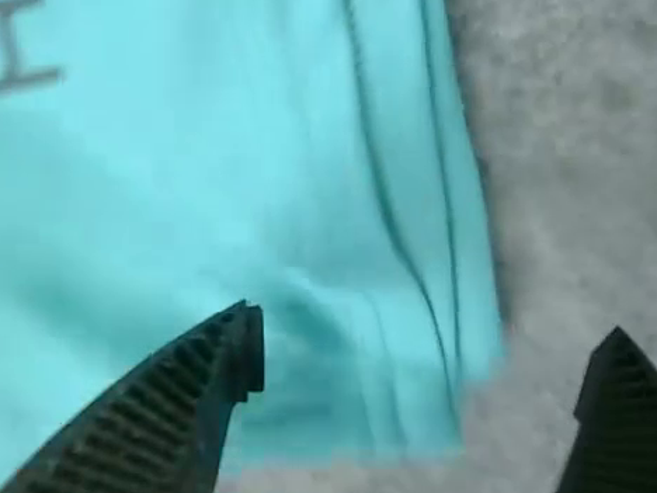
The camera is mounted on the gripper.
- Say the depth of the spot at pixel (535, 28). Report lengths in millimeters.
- 131mm.
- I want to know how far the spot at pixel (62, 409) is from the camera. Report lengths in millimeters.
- 170mm.
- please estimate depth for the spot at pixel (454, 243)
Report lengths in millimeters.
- 149mm.
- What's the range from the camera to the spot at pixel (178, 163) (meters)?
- 0.149m.
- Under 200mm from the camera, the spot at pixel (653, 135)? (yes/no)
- Yes.
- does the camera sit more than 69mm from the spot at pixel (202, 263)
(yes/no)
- Yes.
